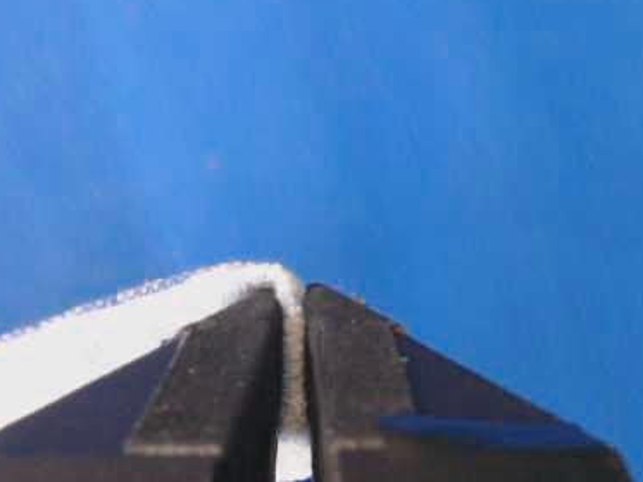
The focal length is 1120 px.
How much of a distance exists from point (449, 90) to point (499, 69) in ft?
0.044

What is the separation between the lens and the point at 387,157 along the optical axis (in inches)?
10.43

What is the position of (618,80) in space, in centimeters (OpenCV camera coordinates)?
(7.1, -3.9, 27.2)

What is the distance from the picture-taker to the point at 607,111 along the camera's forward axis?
0.271 m

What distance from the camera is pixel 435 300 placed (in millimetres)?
258

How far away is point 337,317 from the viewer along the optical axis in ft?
0.421

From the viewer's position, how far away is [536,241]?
10.35 inches

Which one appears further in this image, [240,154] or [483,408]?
[240,154]

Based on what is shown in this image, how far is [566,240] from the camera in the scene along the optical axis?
0.864 ft

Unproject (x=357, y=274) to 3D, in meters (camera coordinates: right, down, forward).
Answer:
(0.008, 0.008, 0.258)

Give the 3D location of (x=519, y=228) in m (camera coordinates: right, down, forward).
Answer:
(0.046, -0.003, 0.263)

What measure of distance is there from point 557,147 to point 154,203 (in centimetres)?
9.6

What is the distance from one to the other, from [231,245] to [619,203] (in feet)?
0.302

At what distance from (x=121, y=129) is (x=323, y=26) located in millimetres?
54

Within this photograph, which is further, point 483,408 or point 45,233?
point 45,233

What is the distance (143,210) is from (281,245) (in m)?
0.033

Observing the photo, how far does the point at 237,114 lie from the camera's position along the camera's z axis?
264mm

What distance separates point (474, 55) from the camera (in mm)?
271

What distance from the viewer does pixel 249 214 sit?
10.23 inches

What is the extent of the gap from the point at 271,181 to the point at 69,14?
6.2 cm
